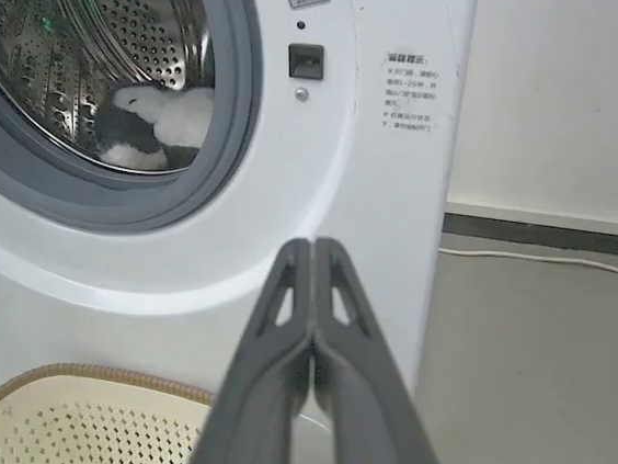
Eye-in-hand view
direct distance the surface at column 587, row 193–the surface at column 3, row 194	0.800m
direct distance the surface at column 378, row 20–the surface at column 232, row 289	0.244m
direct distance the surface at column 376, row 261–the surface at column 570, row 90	0.555m
